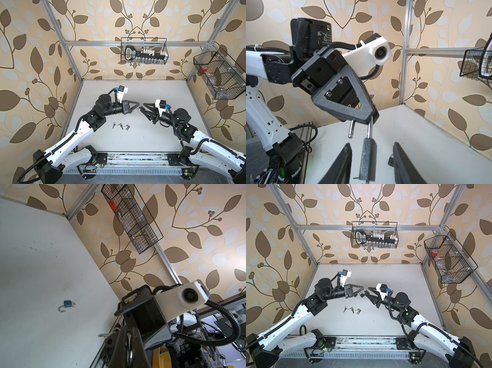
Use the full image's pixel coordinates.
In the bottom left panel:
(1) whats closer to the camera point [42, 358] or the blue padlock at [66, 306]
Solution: point [42, 358]
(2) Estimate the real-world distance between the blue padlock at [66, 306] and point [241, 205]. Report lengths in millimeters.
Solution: 924 millimeters
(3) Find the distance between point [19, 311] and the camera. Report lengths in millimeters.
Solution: 324 millimeters
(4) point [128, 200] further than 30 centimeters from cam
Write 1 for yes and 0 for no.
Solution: 1
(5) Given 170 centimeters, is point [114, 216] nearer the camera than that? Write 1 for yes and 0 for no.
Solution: 1
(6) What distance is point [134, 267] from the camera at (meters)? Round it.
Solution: 0.73 meters
